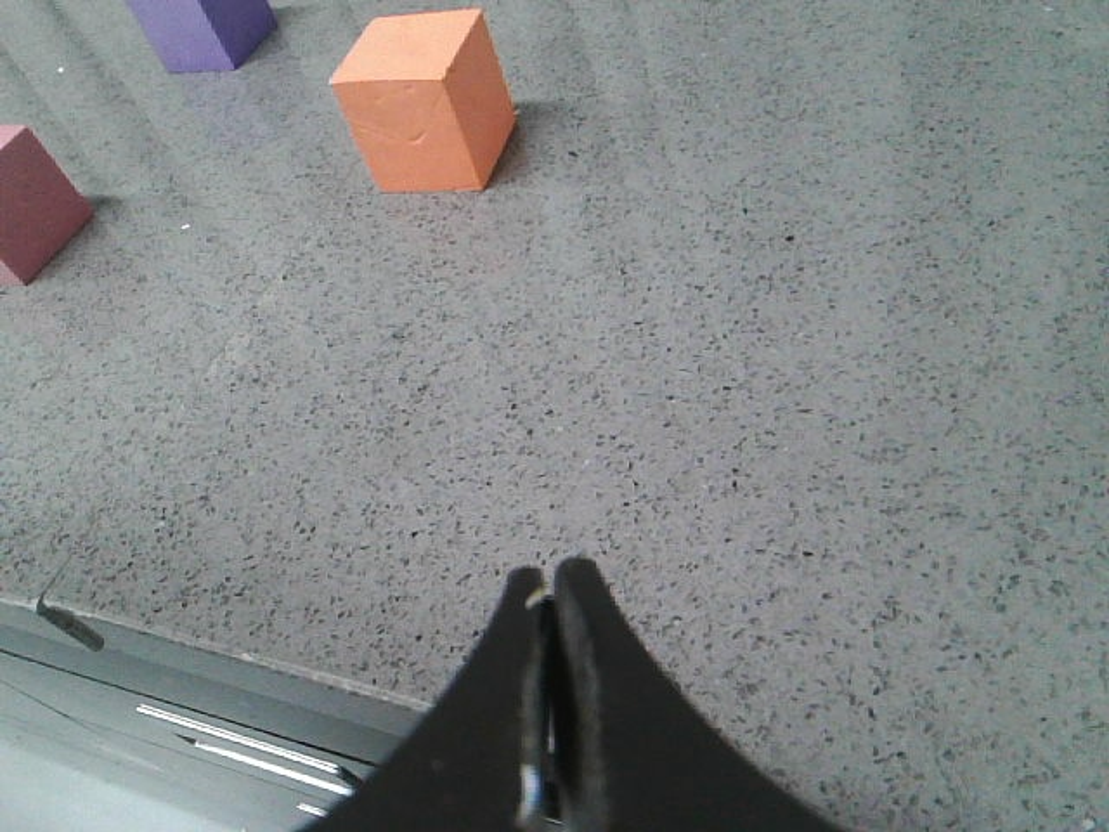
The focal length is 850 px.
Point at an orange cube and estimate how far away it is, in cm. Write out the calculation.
Pixel: (421, 91)
Endpoints: (350, 130), (503, 79)
Span in the image = sqrt((503 - 350)^2 + (130 - 79)^2) = 161 px
Physical span ≈ 8.0 cm
Depth = focal length * physical span / span in the image = 850 * 8.0 / 161 = 42.2 cm
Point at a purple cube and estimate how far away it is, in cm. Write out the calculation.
Pixel: (198, 35)
Endpoints: (146, 36), (265, 36)
Span in the image = 265 - 146 = 119 px
Physical span ≈ 7.9 cm
Depth = focal length * physical span / span in the image = 850 * 7.9 / 119 = 56.4 cm
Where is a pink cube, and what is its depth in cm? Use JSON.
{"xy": [44, 208], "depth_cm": 46.2}
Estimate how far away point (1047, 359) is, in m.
0.286
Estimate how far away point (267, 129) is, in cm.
51.1
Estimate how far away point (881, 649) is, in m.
0.238
